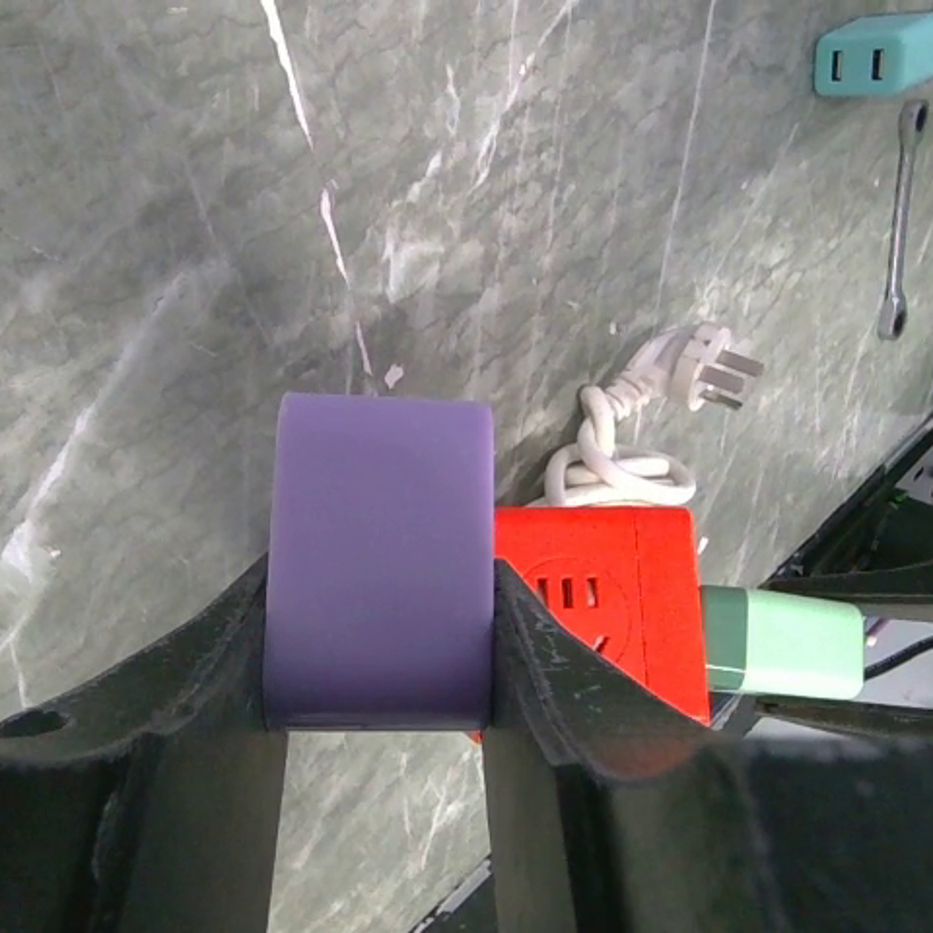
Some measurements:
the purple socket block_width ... 0.032 m
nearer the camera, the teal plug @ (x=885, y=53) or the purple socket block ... The purple socket block
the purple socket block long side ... 0.048 m
